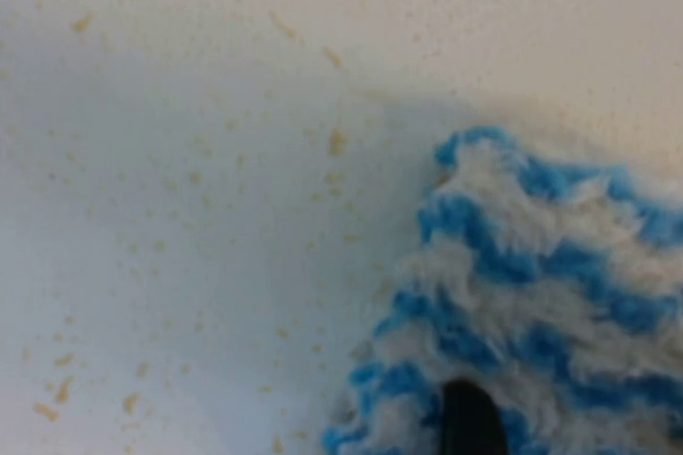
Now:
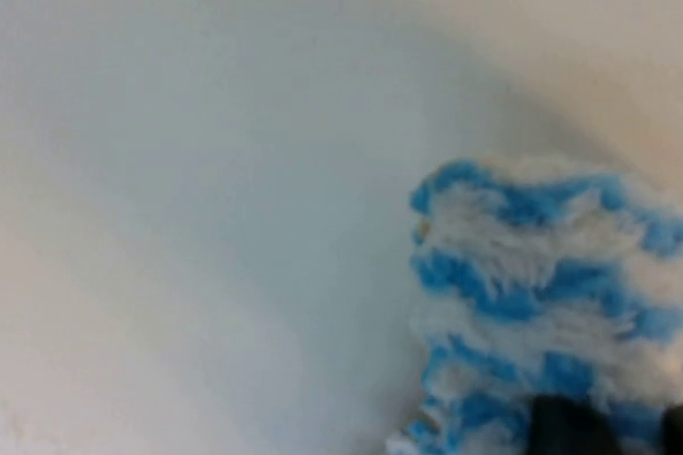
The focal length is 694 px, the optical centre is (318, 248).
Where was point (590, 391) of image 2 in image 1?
moved
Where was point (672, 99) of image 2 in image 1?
out of view
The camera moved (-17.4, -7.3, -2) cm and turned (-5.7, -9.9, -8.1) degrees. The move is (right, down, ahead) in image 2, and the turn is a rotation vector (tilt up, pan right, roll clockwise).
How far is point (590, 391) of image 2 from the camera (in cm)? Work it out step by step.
Same point in image 1: it moved, so can't triangulate
Estimated depth ≈ 11.0 cm
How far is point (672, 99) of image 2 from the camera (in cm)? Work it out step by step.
Same point in image 1: out of view, so can't triangulate
Estimated depth ≈ 14.4 cm
